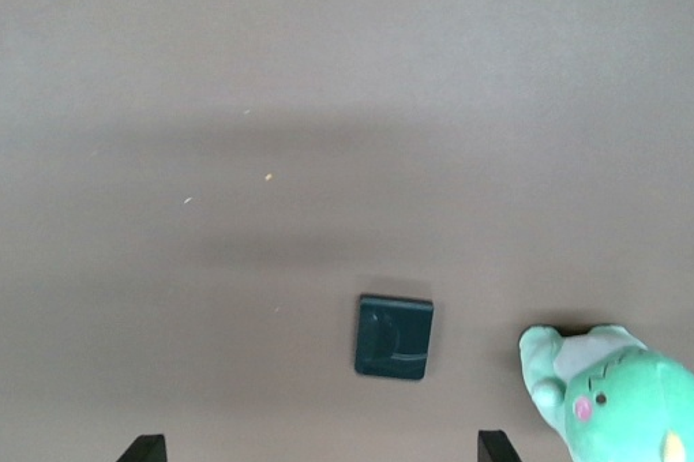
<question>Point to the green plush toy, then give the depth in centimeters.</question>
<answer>x=627, y=419, 36 centimeters</answer>
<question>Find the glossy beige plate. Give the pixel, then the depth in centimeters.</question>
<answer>I can't answer that: there isn't a glossy beige plate in the photo.</answer>
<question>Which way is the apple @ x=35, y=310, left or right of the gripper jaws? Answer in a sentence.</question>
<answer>I'd need a view that shows the apple, and this one doesn't.</answer>
